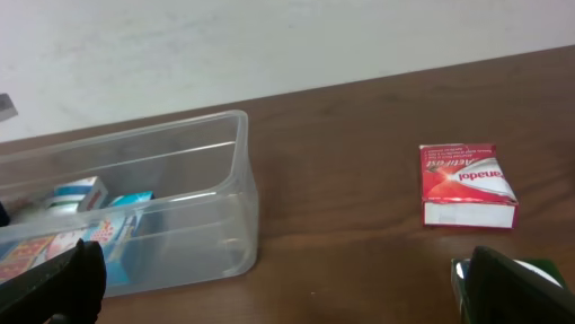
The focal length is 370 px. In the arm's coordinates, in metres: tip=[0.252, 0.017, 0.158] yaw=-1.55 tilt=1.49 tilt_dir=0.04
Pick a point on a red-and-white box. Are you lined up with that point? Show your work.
Red-and-white box: at (467, 195)
Spot straight below the gripper: below the image
Offset right in the image ~ 0.117 m
Offset up in the image ~ 0.170 m
Image right, in the arm's axes = (cos(yaw), sin(yaw)) = (cos(-1.55), sin(-1.55)) = (0.021, -1.000)
Image up, in the arm's axes = (-sin(yaw), cos(yaw)) = (1.000, 0.021)
Move = offset right * image right + offset up * image up = 0.117 * (0.021, -1.000) + 0.170 * (1.000, 0.021) = (0.172, -0.113) m
Goal = tip + move = (0.252, 0.017) + (0.172, -0.113) = (0.424, -0.096) m
Distance to move = sqrt(0.172**2 + (-0.113)**2) = 0.206 m
Lined up (within 0.02 m)? 0.206 >= 0.02, so no
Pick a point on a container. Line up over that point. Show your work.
Container: at (182, 158)
Spot straight below the gripper: below the image
Offset right in the image ~ -0.133 m
Offset up in the image ~ 0.251 m
Image right, in the arm's axes = (cos(yaw), sin(yaw)) = (cos(-1.55), sin(-1.55)) = (0.021, -1.000)
Image up, in the arm's axes = (-sin(yaw), cos(yaw)) = (1.000, 0.021)
Move = offset right * image right + offset up * image up = -0.133 * (0.021, -1.000) + 0.251 * (1.000, 0.021) = (0.248, 0.138) m
Goal = tip + move = (0.252, 0.017) + (0.248, 0.138) = (0.500, 0.155) m
Distance to move = sqrt(0.248**2 + 0.138**2) = 0.284 m
Lined up before the move (within 0.02 m)? 0.284 >= 0.02, so no
